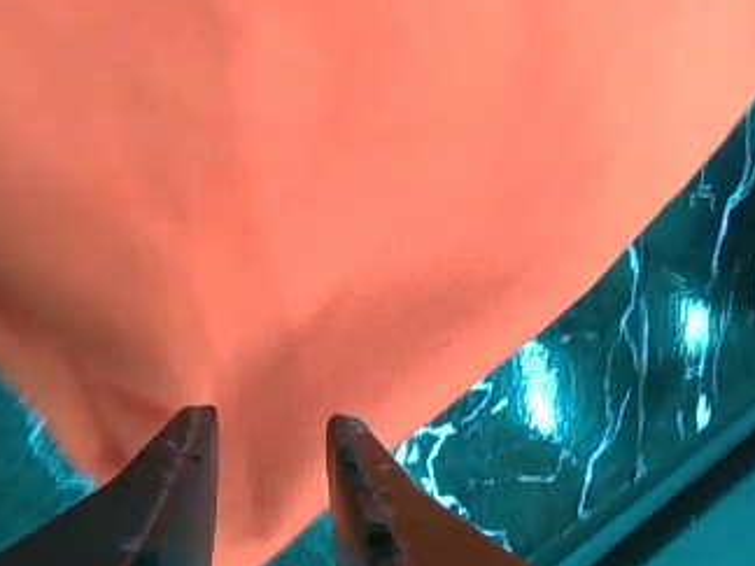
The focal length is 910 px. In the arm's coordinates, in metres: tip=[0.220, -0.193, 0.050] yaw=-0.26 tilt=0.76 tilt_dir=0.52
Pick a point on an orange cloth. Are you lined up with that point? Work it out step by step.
Orange cloth: at (245, 82)
Where the gripper would land if lowered vertically: (245, 416)
Error right in the picture ~ -0.002 m
Error up in the picture ~ 0.056 m
Picture right, in the arm's axes = (cos(yaw), sin(yaw)) = (cos(-0.26), sin(-0.26)) = (0.966, -0.257)
Picture up, in the arm's axes = (-sin(yaw), cos(yaw)) = (0.257, 0.966)
Move = error right * picture right + error up * picture up = -0.002 * (0.966, -0.257) + 0.056 * (0.257, 0.966) = (0.012, 0.055) m
New position = tip + move = (0.220, -0.193) + (0.012, 0.055) = (0.232, -0.138) m
Distance to move = sqrt(0.012**2 + 0.055**2) = 0.056 m
Lined up (within 0.02 m)? 0.056 >= 0.02, so no
